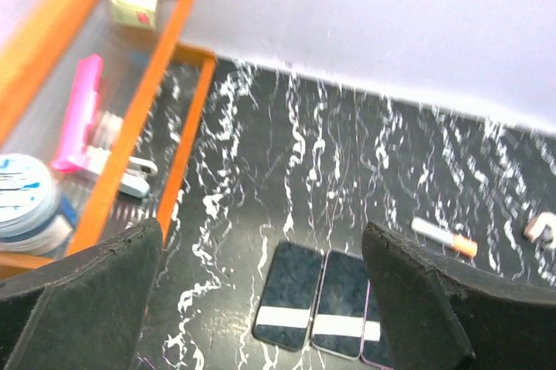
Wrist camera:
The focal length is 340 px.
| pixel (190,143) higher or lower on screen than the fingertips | higher |
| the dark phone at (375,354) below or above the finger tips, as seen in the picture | below |
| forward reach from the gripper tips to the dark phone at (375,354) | 3 cm |
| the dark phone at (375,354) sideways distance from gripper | right by 15 cm |
